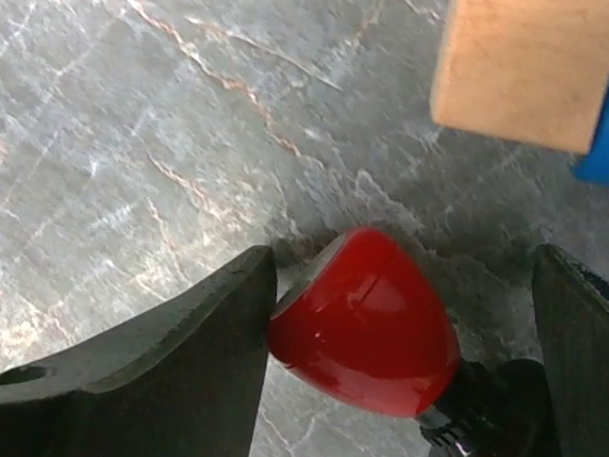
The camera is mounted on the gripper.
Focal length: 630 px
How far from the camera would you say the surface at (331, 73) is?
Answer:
141mm
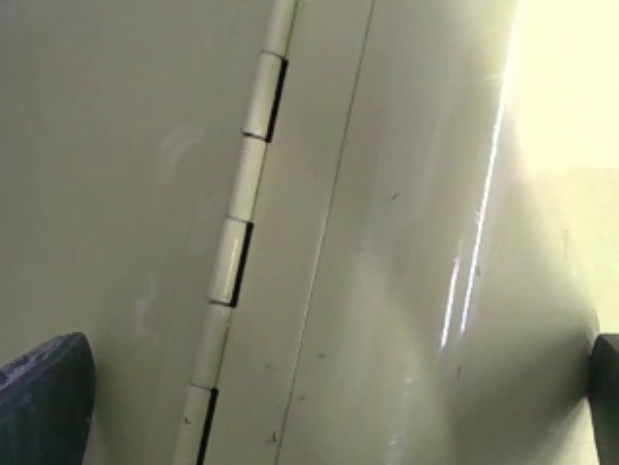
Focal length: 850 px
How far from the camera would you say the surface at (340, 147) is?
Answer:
116mm
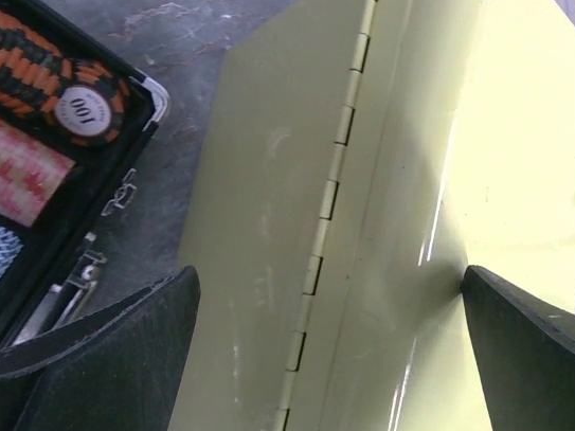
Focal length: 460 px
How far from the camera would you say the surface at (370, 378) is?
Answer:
133mm
